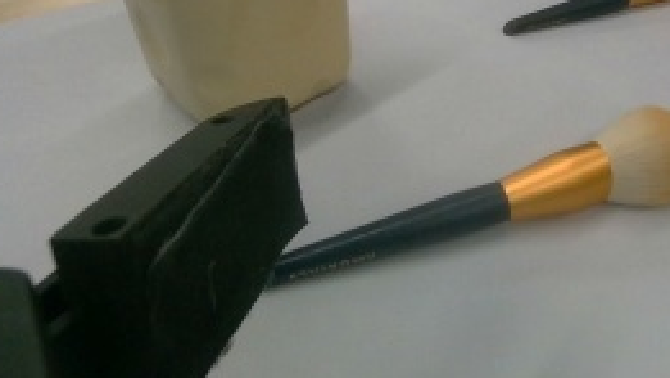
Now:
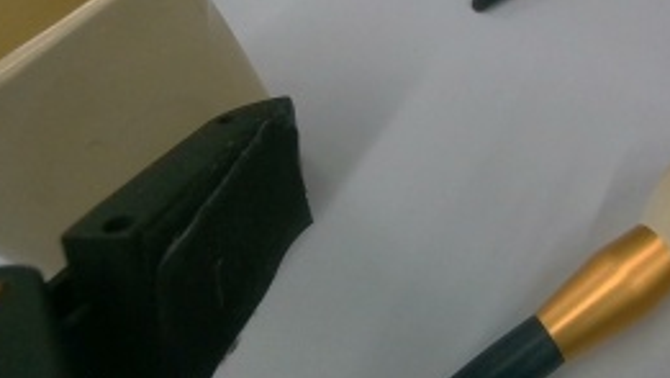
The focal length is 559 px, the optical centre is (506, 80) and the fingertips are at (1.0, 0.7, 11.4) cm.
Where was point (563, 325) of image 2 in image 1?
[516, 187]
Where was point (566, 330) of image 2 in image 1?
[517, 191]
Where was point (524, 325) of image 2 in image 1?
[487, 185]
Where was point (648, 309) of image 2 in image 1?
[583, 209]
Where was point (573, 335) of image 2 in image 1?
[521, 197]
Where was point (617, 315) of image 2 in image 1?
[556, 193]
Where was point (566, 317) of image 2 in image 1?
[519, 182]
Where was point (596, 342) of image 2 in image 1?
[538, 217]
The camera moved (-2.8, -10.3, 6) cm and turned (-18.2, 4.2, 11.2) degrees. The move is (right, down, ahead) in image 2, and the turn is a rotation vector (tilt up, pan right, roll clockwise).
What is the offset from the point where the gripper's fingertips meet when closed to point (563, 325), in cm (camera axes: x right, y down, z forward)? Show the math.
Match in image 1: (516, 187)
Lens distortion: small
Without the rotation = (516, 187) rotated by (18.2, -4.2, -11.2) degrees = (478, 9)
Shift in y = 9 - 325 = -316 px
Pixels from centre = 9 - 80 = -71 px
Depth = (focal length * move down - pixels from centre * move ahead) / shift = (559 * (-10.3) - (-71) * 6) / (-316) = (-5757.7 - (-426)) / (-316) = -5331.7 / (-316) = 16.9 cm
Right of the camera = (x - centre x) * depth / focal length = (563 - 506) * 16.9 / 559 = 1.7 cm
Down from the camera = (y - centre y) * depth / focal length = (325 - 80) * 16.9 / 559 = 7.4 cm
Offset = (right, down, depth) - fingertips = (1.7, 7.4, 16.9) - (1.0, 0.7, 11.4) = (0.7, 6.7, 5.5) cm
Between the fingers? no
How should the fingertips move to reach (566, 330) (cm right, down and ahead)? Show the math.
Match in image 1: (517, 191)
Lens distortion: small
Without the rotation = (517, 191) rotated by (18.2, -4.2, -11.2) degrees = (480, 13)
Shift in y = 13 - 330 = -317 px
Pixels from centre = 13 - 80 = -67 px
Depth = (focal length * move down - pixels from centre * move ahead) / shift = (559 * (-10.3) - (-67) * 6) / (-317) = (-5757.7 - (-402)) / (-317) = -5355.7 / (-317) = 16.9 cm
Right of the camera = (x - centre x) * depth / focal length = (566 - 506) * 16.9 / 559 = 1.8 cm
Down from the camera = (y - centre y) * depth / focal length = (330 - 80) * 16.9 / 559 = 7.6 cm
Offset = (right, down, depth) - fingertips = (1.8, 7.6, 16.9) - (1.0, 0.7, 11.4) = (0.8, 6.9, 5.5) cm
Between the fingers? no
